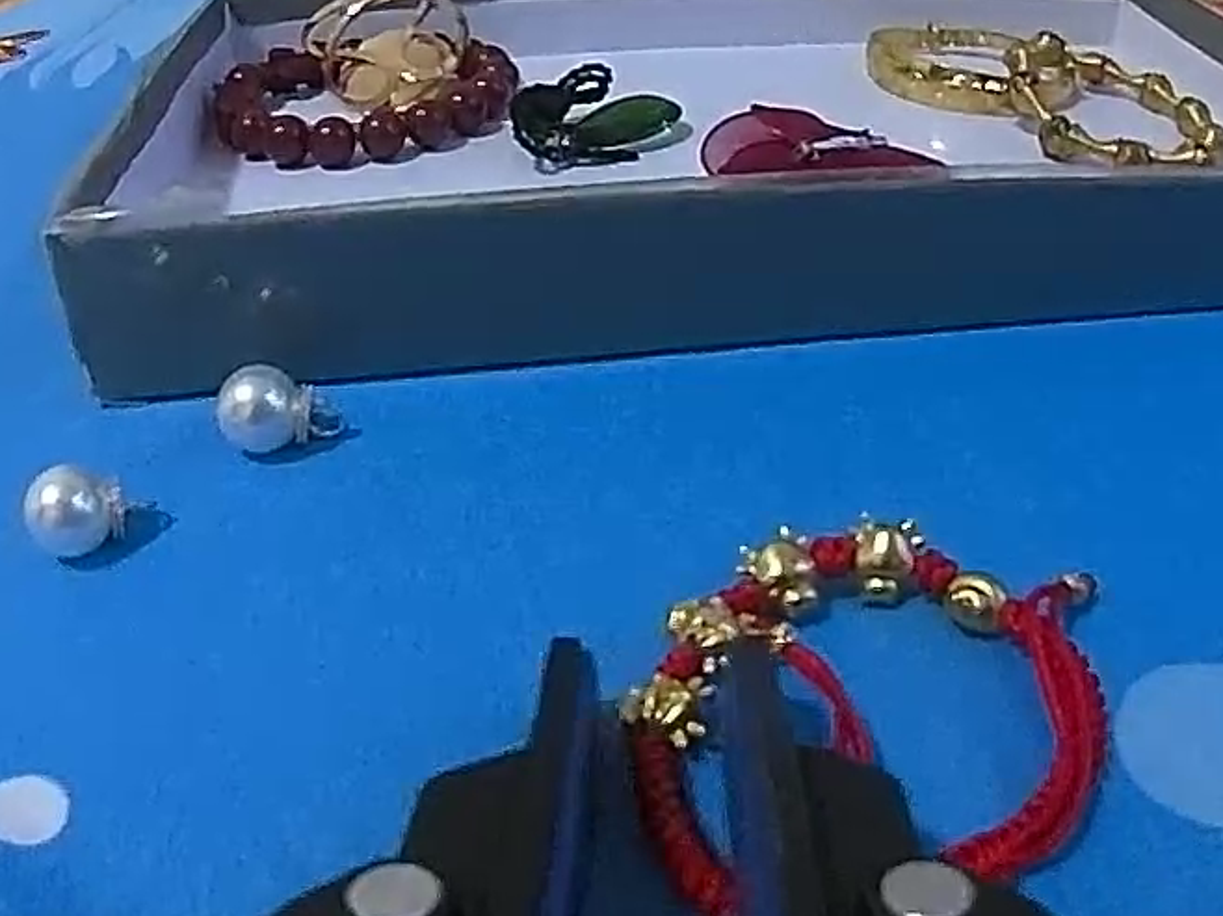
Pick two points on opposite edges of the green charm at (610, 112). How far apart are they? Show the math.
Actual size ≈ 3.9 cm
Opposite edges: (509, 129), (671, 102)
Size in the image = √((671 − 509)² + (129 − 102)²) = 164 px
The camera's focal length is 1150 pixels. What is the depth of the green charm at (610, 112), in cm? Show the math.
Depth = focal length × actual size ÷ size in the image = 1150 × 3.9 ÷ 164 = 27.3 cm
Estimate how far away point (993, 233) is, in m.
0.192
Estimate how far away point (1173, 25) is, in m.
0.320
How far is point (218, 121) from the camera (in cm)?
26.8
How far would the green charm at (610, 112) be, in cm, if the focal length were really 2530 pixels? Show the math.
Depth = focal length × actual size ÷ size in the image = 2530 × 3.9 ÷ 164 = 60.2 cm
